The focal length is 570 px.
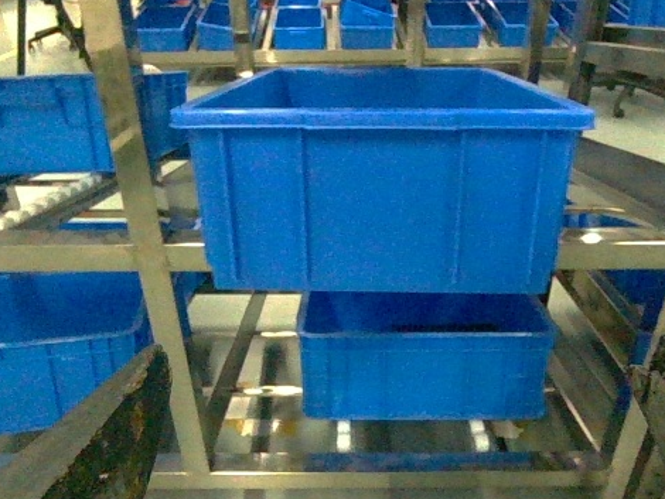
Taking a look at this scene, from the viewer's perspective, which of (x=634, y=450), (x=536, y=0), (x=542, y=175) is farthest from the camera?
(x=536, y=0)

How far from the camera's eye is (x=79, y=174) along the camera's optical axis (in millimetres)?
1045

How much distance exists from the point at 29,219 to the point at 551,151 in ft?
2.236

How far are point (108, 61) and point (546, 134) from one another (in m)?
0.426

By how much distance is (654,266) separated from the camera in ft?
2.217

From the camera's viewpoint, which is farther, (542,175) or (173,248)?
(173,248)

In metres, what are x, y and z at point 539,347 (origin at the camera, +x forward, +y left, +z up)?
(0.915, -0.334, -0.158)

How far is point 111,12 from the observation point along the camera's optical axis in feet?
1.835

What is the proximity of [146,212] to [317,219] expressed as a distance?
0.813 ft

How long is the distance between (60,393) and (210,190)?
24.45 inches

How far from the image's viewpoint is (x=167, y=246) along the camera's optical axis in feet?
2.227

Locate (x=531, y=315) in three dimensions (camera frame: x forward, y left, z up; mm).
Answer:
(1011, -354, -119)

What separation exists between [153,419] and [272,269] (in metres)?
0.439

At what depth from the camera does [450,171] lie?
1.573 ft

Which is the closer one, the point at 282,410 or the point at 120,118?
the point at 120,118

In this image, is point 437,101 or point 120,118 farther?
point 437,101

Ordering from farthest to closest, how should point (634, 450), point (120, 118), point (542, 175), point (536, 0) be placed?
point (536, 0) → point (634, 450) → point (120, 118) → point (542, 175)

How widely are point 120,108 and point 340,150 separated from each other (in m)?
0.262

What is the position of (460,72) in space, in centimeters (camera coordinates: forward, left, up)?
(88.6, -20.1, 27.7)

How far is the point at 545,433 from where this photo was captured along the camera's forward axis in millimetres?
1245

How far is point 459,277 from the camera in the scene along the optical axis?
52.4 centimetres

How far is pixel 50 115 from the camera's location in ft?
3.164

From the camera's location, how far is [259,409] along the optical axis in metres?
1.340
